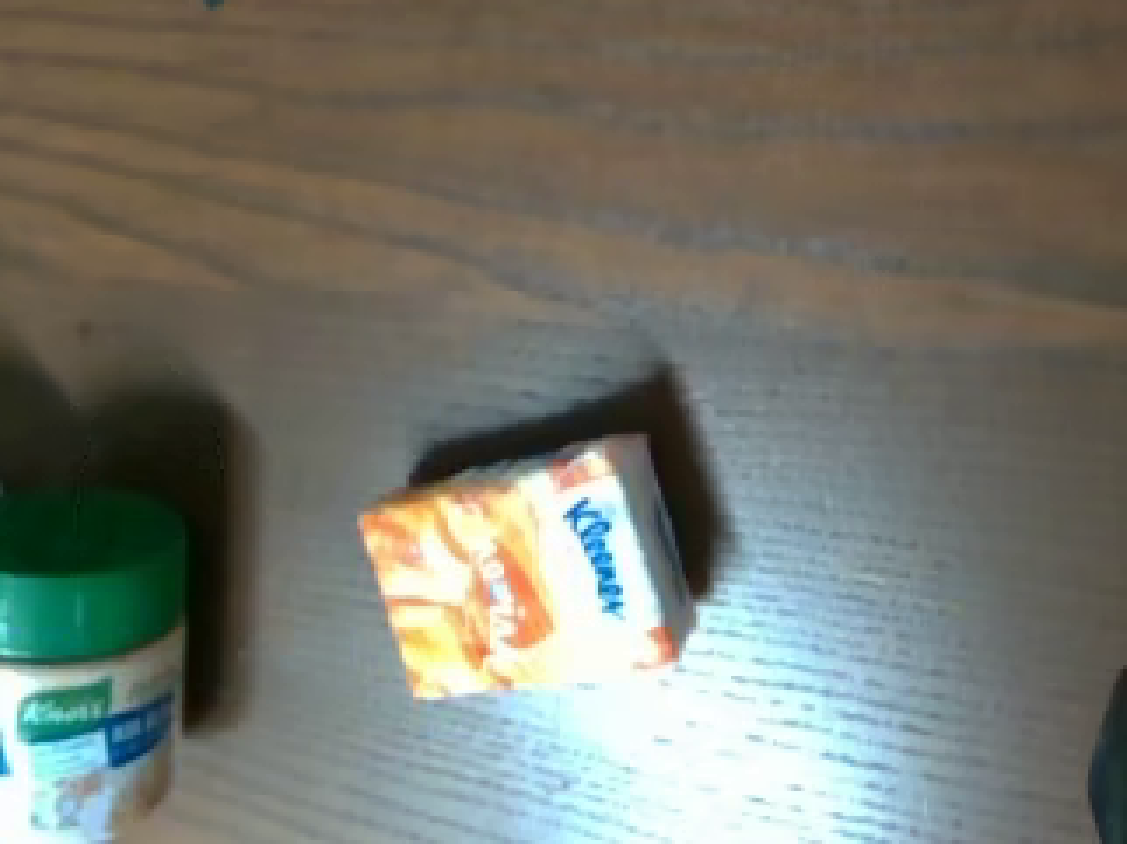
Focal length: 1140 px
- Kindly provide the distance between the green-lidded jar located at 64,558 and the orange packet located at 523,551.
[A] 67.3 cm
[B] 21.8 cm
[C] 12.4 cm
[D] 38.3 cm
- C
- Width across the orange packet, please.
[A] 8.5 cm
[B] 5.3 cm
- B
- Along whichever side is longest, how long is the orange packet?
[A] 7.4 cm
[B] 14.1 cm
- A
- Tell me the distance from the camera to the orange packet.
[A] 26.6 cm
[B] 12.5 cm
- A
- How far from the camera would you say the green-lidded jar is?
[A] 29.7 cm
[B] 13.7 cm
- A
